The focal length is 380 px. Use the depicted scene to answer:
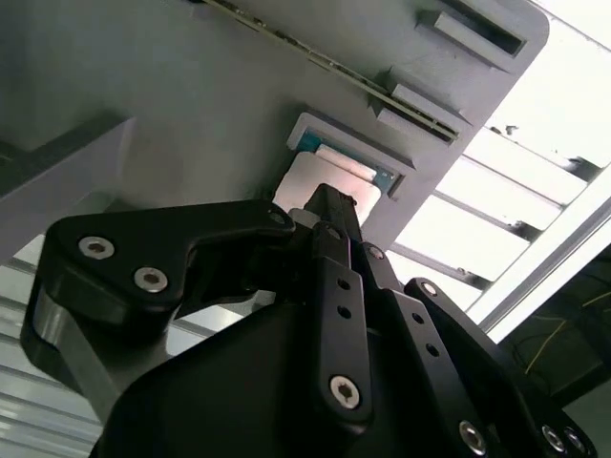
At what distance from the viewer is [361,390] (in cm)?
6.4

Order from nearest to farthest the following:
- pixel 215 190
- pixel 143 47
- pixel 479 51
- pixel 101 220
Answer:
pixel 101 220 < pixel 479 51 < pixel 143 47 < pixel 215 190

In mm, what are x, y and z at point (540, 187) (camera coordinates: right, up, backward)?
(119, 20, -188)

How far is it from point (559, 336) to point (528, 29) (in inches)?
61.57

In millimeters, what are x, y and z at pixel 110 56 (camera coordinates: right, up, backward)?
(-84, 74, -161)

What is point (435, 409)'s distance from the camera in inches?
2.64

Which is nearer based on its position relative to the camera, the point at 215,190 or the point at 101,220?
the point at 101,220

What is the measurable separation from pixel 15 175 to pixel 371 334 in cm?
11.7

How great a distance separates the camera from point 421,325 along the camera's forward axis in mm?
91

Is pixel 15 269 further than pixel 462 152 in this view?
Yes

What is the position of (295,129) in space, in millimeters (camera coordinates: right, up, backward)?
(-4, 41, -160)

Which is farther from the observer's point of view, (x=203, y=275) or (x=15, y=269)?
(x=15, y=269)

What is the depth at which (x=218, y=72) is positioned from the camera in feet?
0.533

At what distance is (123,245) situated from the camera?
75 millimetres

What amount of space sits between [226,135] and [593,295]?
1.448m

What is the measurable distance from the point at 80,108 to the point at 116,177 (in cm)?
3.6

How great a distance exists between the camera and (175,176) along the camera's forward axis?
0.189 meters

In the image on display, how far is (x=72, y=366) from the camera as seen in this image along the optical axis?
0.070 m

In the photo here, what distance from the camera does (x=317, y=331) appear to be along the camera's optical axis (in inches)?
2.86

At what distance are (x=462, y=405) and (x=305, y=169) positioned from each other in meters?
0.117

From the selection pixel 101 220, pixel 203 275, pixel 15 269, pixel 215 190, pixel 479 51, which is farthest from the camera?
pixel 15 269

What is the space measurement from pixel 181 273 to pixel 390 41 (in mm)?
128

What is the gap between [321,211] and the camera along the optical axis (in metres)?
0.148
